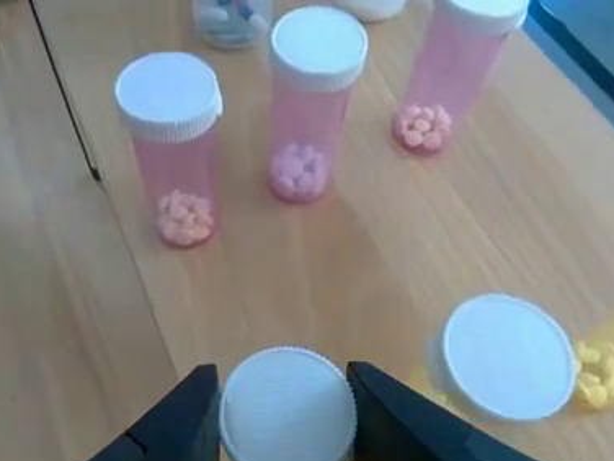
Prompt: After the wrist spins the camera 360 degrees about its viewing axis, where does the toppled amber-yellow plastic pill bottle at (497, 375) appear, right or left?
Response: Right

Prompt: For someone being photographed and looking back at this camera, is the toppled amber-yellow plastic pill bottle at (497, 375) on their right or left?
Response: Left

